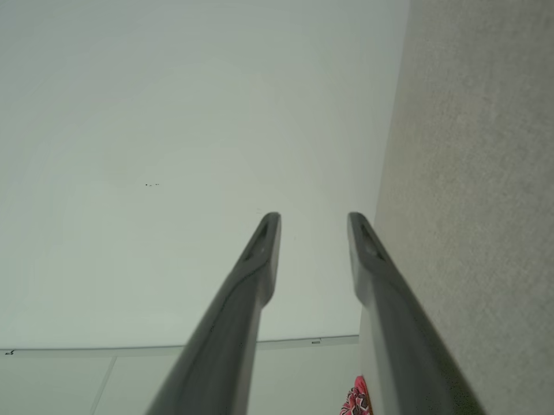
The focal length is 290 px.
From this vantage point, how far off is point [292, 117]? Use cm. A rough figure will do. Close to 58 centimeters.
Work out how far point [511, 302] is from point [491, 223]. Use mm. ~47 millimeters
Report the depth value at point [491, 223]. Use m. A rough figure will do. Somewhere near 0.16 meters.
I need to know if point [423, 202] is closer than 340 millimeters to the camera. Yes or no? yes
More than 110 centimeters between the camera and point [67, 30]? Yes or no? no
